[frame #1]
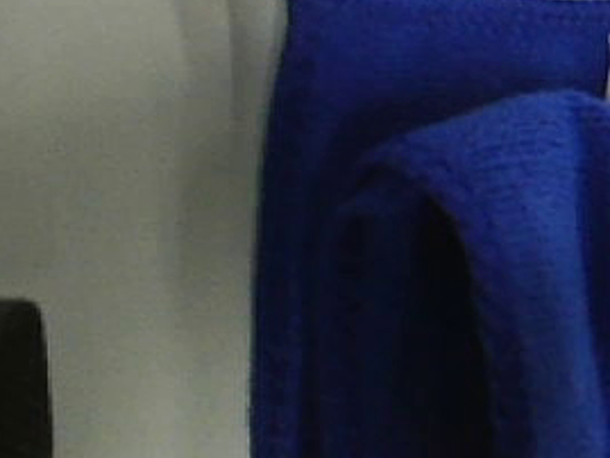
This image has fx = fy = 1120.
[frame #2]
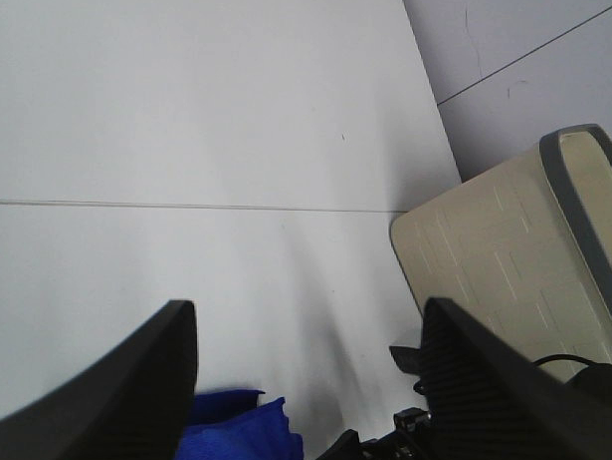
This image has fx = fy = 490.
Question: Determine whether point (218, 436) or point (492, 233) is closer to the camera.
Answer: Point (218, 436)

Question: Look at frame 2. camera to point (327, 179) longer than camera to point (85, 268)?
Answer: Yes

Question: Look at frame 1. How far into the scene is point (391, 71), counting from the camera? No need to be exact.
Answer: 16 centimetres

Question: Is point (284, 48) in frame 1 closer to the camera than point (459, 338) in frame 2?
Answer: No

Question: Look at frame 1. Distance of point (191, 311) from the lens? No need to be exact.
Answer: 16 centimetres

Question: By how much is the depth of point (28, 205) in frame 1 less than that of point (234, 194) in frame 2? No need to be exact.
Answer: 30 centimetres

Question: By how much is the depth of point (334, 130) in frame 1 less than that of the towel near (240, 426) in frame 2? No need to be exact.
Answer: 18 centimetres

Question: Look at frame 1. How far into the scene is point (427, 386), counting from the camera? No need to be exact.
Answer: 15 centimetres

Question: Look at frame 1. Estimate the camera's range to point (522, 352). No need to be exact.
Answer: 14 centimetres

